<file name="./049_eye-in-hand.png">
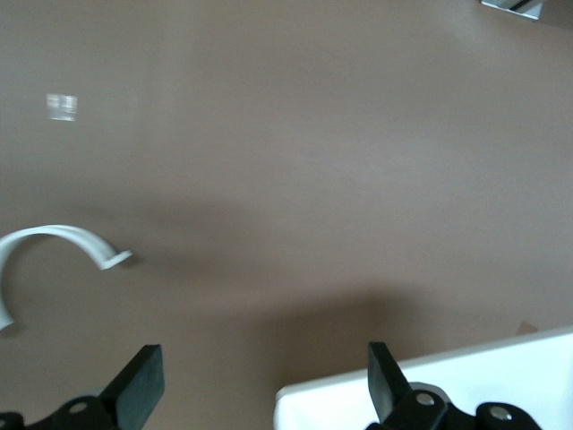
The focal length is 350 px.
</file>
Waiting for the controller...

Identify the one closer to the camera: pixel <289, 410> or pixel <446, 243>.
Pixel <289, 410>, by the look of it.
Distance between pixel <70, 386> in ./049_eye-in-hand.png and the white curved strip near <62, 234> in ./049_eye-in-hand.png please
roughly 20.5 cm
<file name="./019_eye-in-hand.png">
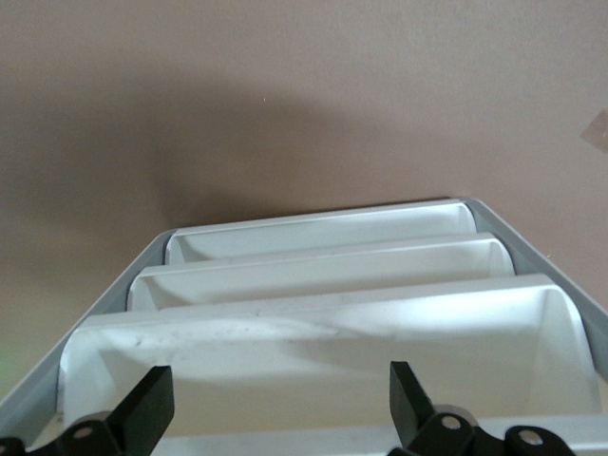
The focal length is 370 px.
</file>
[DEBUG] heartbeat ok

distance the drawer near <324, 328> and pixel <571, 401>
Roughly 11.9 cm in a straight line.
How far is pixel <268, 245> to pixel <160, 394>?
Somewhere around 19.3 cm.
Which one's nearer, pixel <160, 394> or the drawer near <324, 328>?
Pretty sure it's pixel <160, 394>.
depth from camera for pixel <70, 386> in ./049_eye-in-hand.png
Around 45.3 cm.
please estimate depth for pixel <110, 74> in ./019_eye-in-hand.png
I'd say 28.7 cm.
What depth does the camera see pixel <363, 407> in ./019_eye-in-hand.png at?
Around 20.7 cm.
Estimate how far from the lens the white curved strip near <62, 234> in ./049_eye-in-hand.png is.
I'd estimate 41.9 cm.
